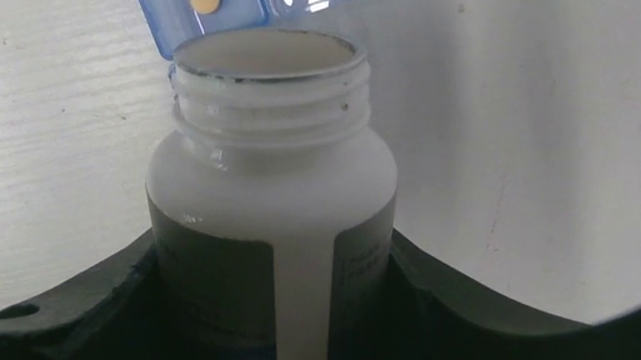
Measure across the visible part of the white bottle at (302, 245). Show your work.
Physical size ≈ 4.5 cm
Endpoints: (153, 230), (386, 254)
Apparent size = √((386 - 153)² + (254 - 230)²) = 234 px
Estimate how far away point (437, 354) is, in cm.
7.3
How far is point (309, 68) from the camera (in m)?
0.087
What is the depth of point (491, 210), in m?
0.188
